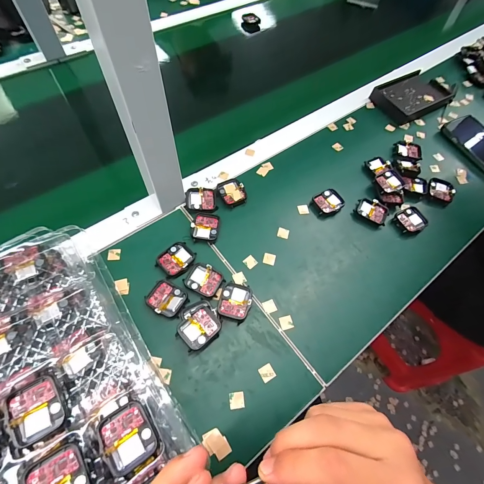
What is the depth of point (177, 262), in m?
0.364
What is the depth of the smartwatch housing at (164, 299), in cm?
34.2
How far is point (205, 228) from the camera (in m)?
0.387
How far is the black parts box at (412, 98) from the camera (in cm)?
55.8
